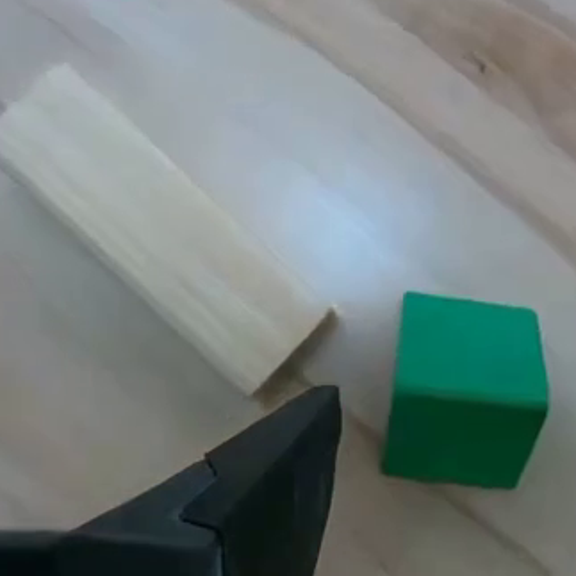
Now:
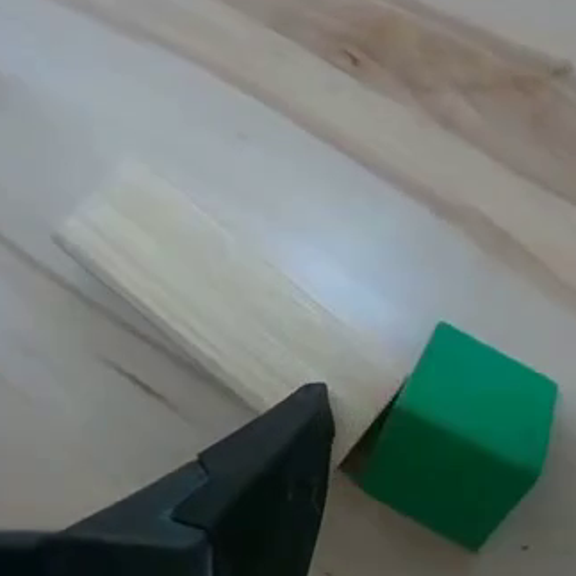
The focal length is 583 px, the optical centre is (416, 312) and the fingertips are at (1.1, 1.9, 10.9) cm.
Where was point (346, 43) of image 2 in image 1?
[475, 48]
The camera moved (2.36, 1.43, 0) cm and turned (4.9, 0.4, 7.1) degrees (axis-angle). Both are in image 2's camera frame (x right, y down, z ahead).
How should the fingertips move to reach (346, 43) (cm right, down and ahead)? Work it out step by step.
Same point in image 1: (475, 48)
Lens distortion: small
With the camera's turn undone = (475, 48) rotated by (-4.9, -0.4, -7.1) degrees = (440, 101)
Shift in x = 440 − 346 = 94 px
Pixels from centre = 440 − 416 = 24 px
Depth = (focal length × move right − pixels from centre × move ahead) ÷ shift = (583 × 2.36 − 24 × 0) ÷ 94 = (1375.88 − 0) ÷ 94 = 1375.88 ÷ 94 = 14.6 cm
Right of the camera = (x − centre x) × depth ÷ focal length = (346 − 416) × 14.6 ÷ 583 = -1.8 cm
Down from the camera = (y − centre y) × depth ÷ focal length = (43 − 312) × 14.6 ÷ 583 = -6.7 cm
Offset = (right, down, depth) − fingertips = (-1.8, -6.7, 14.6) − (1.1, 1.9, 10.9) = (-2.9, -8.6, 3.7) cm
Would the fingertips close on that exact spot? no
